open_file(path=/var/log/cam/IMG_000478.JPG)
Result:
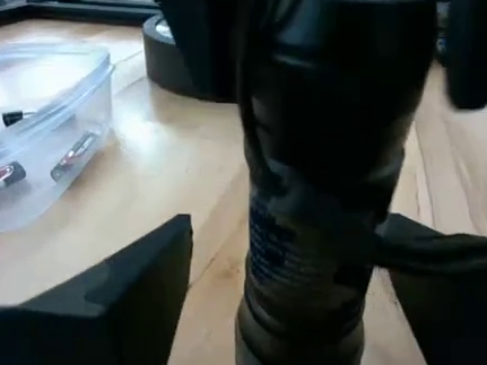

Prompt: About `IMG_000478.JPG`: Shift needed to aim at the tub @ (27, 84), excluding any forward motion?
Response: Left 20.5 cm, up 1.5 cm.

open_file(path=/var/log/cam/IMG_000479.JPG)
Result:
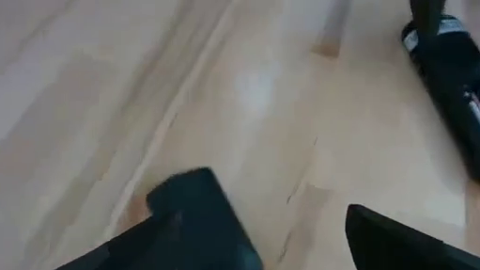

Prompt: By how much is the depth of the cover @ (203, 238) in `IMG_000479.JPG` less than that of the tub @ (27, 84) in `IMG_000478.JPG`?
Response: 14.7 cm.

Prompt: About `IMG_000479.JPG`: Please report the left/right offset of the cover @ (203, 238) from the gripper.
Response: Left 3.1 cm.

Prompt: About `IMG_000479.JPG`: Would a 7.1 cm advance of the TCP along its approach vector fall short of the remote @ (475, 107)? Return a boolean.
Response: True

